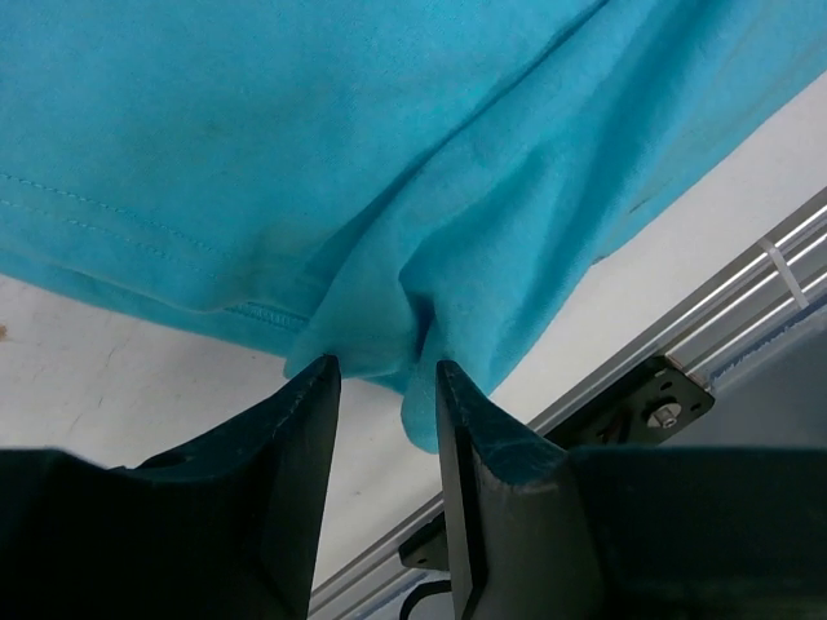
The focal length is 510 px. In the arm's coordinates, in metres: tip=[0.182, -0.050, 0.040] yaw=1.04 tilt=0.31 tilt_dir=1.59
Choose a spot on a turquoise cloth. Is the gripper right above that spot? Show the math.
Turquoise cloth: at (383, 186)
Where the gripper would land: (372, 330)
Error right in the picture ~ 0.008 m
Error up in the picture ~ 0.046 m
Picture right, in the arm's axes = (cos(yaw), sin(yaw)) = (cos(1.04), sin(1.04)) = (0.506, 0.862)
Picture up, in the arm's axes = (-sin(yaw), cos(yaw)) = (-0.862, 0.506)
Move = error right * picture right + error up * picture up = 0.008 * (0.506, 0.862) + 0.046 * (-0.862, 0.506) = (-0.036, 0.030) m
New position = tip + move = (0.182, -0.050) + (-0.036, 0.030) = (0.146, -0.020) m
Distance to move = sqrt((-0.036)**2 + 0.030**2) = 0.047 m
Lined up (within 0.02 m)? 0.047 >= 0.02, so no
